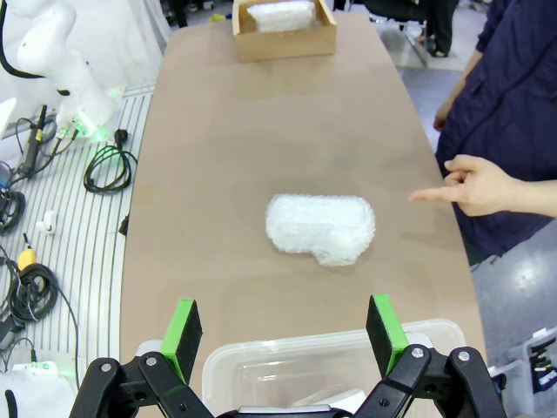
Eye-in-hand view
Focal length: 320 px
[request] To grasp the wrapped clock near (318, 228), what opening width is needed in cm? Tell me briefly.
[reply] About 10.6 centimeters across.
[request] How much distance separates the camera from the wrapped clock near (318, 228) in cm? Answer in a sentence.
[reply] It's roughly 43.7 centimeters from the lens.
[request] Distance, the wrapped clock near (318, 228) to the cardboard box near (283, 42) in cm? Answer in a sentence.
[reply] My estimate is 48.8 centimeters.
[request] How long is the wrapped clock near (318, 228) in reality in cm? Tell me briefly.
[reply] Somewhere around 15.6 centimeters.
